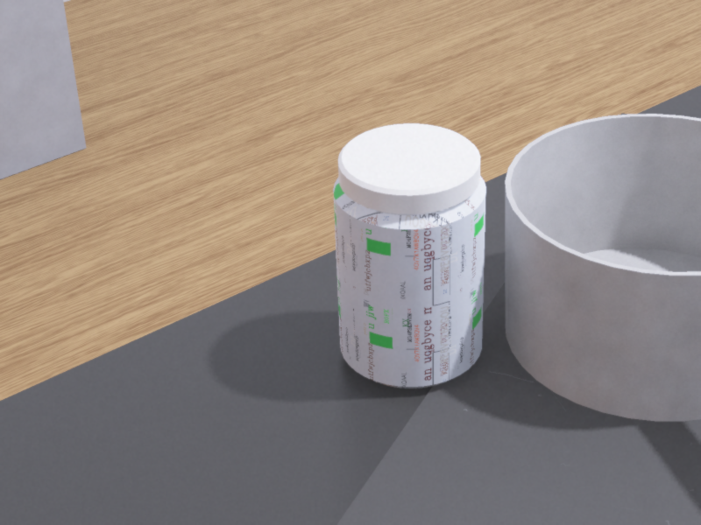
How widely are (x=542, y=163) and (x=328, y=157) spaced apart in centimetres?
179.3

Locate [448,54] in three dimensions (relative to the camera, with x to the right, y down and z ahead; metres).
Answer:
(0.205, -0.437, 2.943)

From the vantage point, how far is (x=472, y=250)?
2.400 ft

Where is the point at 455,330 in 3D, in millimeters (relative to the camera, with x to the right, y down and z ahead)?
(56, 36, 749)

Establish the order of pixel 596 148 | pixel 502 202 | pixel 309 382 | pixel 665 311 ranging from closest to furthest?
pixel 665 311 → pixel 309 382 → pixel 596 148 → pixel 502 202

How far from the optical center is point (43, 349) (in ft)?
6.975

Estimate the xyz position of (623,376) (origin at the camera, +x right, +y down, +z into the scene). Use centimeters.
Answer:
(14.2, 5.9, 72.9)

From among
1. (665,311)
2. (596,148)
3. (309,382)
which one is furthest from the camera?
(596,148)

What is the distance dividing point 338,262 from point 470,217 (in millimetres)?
80

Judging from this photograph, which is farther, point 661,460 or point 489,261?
point 489,261

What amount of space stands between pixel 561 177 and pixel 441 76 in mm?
2055

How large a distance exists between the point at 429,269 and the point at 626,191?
188 mm

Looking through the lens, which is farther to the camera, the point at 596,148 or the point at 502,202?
the point at 502,202

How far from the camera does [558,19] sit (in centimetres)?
307.2

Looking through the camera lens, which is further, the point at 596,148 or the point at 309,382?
the point at 596,148

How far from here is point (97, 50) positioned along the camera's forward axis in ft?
9.898

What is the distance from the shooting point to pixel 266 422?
0.752 m

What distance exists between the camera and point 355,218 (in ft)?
2.349

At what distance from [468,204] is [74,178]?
1.927 m

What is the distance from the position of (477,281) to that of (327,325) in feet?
0.373

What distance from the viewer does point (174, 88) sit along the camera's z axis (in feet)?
9.351

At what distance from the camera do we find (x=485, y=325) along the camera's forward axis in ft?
2.677

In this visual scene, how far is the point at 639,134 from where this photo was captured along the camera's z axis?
2.723ft
